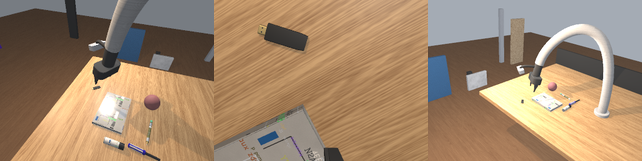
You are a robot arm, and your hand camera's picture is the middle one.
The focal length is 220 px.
the point at [403, 43] to the plug at [283, 36] dist: 10.9 cm
3D dist the point at [404, 124] to the point at [289, 133]: 11.5 cm
depth reading for the plug at [283, 36]: 19.3 cm
the point at [404, 124] camera range: 22.8 cm
the point at [287, 75] depth: 20.7 cm
depth at the point at [339, 18]: 19.8 cm
camera range to the point at [252, 20]: 19.3 cm
the point at [261, 19] distance from lens: 19.3 cm
